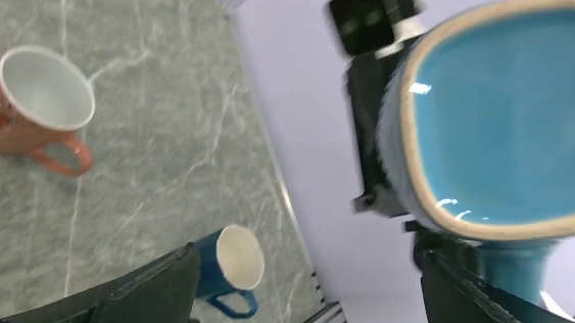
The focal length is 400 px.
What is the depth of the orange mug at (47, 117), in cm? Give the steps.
Physical size ≈ 12.3 cm
Opposite edges: (47, 48), (47, 167)
Size in the image = 167 − 48 = 119 px
Distance = focal length × physical size ÷ size in the image = 400 × 12.3 ÷ 119 = 41.3 cm
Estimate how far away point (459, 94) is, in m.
0.087
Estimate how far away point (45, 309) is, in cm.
8.8
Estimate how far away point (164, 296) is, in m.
0.118
